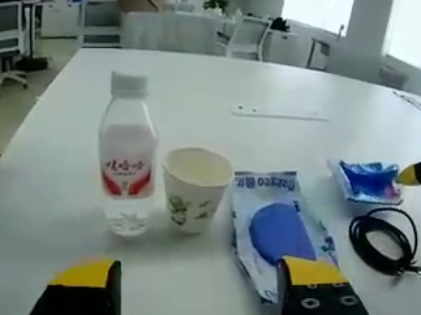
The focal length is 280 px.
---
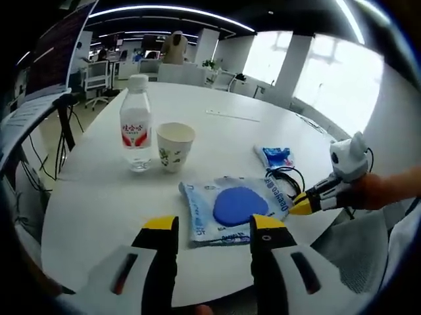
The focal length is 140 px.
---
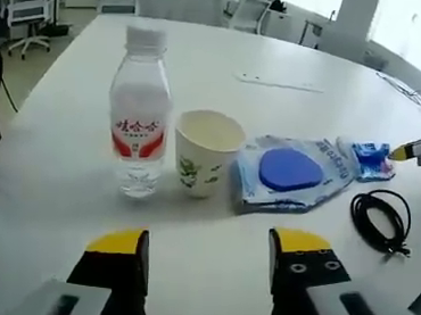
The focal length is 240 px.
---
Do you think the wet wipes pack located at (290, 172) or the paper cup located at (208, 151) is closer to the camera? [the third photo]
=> Closer: the paper cup
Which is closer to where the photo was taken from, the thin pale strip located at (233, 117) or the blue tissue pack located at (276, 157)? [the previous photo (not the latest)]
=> It looks like the blue tissue pack is nearer.
